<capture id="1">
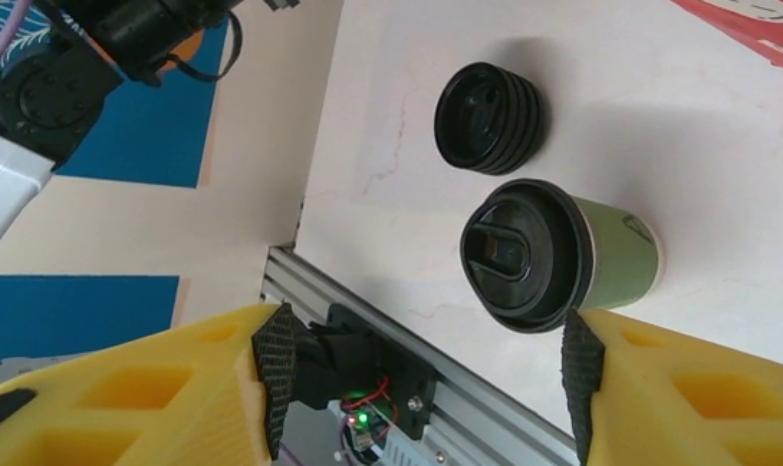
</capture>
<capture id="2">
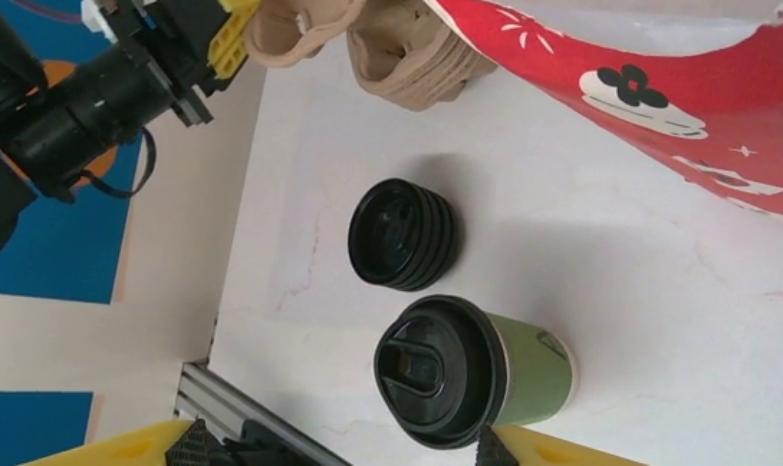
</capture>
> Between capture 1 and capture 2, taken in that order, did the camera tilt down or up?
Up.
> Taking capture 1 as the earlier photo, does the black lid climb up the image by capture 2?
No.
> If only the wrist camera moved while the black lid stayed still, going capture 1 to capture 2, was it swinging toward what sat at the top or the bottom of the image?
The top.
